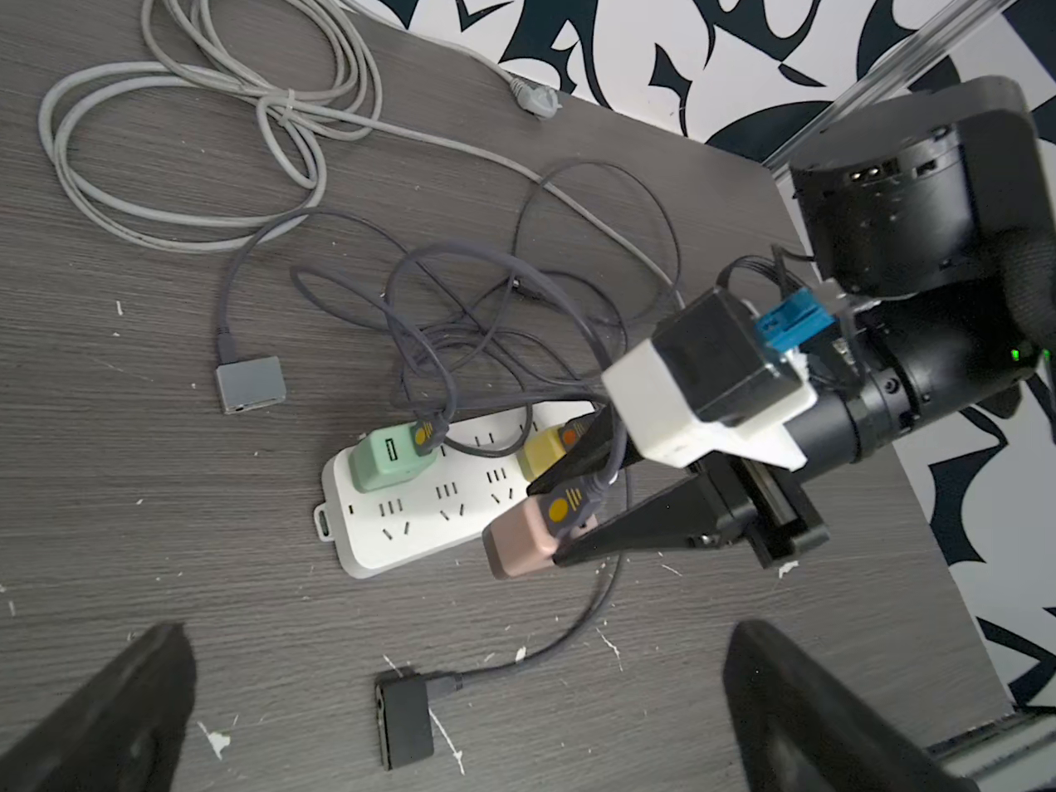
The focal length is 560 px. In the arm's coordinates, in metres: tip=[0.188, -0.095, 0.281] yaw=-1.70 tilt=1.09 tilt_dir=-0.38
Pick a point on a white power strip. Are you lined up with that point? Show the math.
White power strip: at (393, 525)
Going straight down, the gripper lands at: (237, 698)
Offset right in the picture ≈ 0.072 m
Offset up in the picture ≈ 0.088 m
Picture right, in the arm's axes = (cos(yaw), sin(yaw)) = (cos(-1.70), sin(-1.70)) = (-0.129, -0.992)
Picture up, in the arm's axes = (-sin(yaw), cos(yaw)) = (0.992, -0.129)
Move = offset right × picture right + offset up × picture up = 0.072 × (-0.129, -0.992) + 0.088 × (0.992, -0.129) = (0.078, -0.083) m
New position = tip + move = (0.188, -0.095) + (0.078, -0.083) = (0.266, -0.178) m
Distance to move = √(0.078² + (-0.083)²) = 0.114 m
Lined up (within 0.02 m)? 0.114 ≥ 0.02, so no
